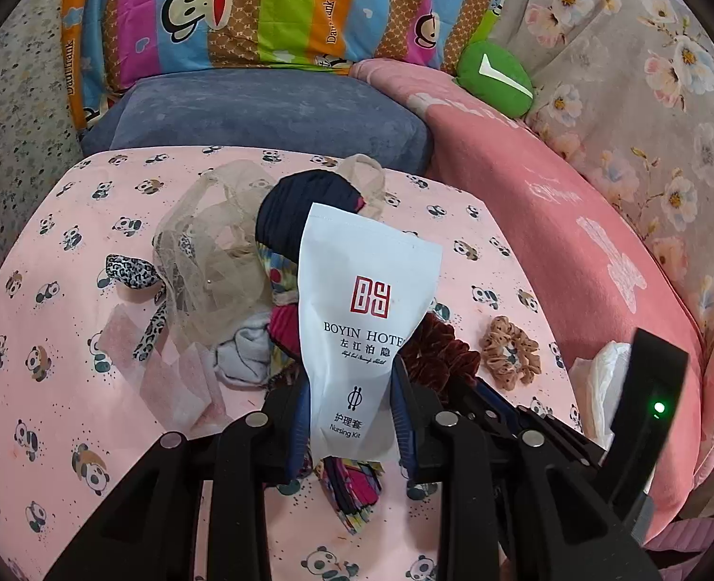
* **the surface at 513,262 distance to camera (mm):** 359
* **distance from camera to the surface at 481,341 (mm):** 257
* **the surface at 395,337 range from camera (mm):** 119
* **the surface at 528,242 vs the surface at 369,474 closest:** surface at 369,474
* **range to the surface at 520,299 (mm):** 314
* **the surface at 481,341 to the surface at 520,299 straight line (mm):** 104
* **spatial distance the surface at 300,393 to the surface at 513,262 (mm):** 362
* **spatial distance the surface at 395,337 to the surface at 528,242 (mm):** 479
